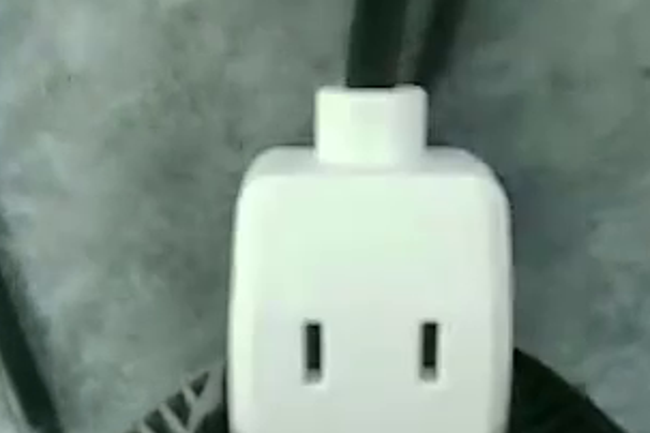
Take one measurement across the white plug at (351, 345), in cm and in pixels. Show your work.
Real size ≈ 2.9 cm
Endpoints: (230, 345), (511, 345)
Size in the image = 511 − 230 = 281 px
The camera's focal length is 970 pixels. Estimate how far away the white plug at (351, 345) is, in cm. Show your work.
Distance = focal length × real size / size in the image = 970 × 2.9 / 281 = 10.0 cm
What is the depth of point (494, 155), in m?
0.113
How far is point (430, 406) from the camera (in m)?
0.100
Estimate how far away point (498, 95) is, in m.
0.111
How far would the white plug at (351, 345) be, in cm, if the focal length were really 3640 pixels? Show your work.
Distance = focal length × real size / size in the image = 3640 × 2.9 / 281 = 37.6 cm
